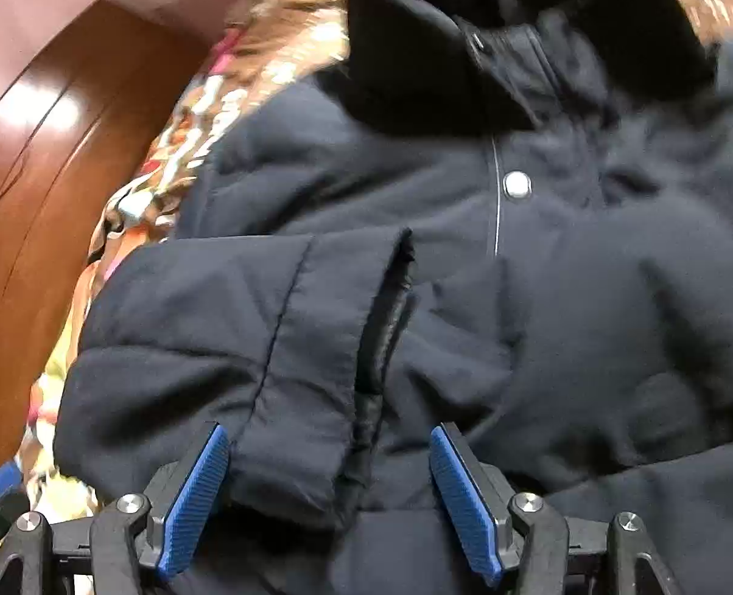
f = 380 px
camera range to the spot at pixel x=163, y=541	5.5 cm
shallower of the spot at pixel x=213, y=230 and the black collar at x=456, y=50	The black collar at x=456, y=50
3D distance between the black collar at x=456, y=50 and the spot at pixel x=213, y=230	18.3 cm
shallower of the spot at pixel x=584, y=375 and the snap at x=517, y=185	The spot at pixel x=584, y=375
closest to lens, the spot at pixel x=522, y=159 or the spot at pixel x=121, y=167	The spot at pixel x=522, y=159
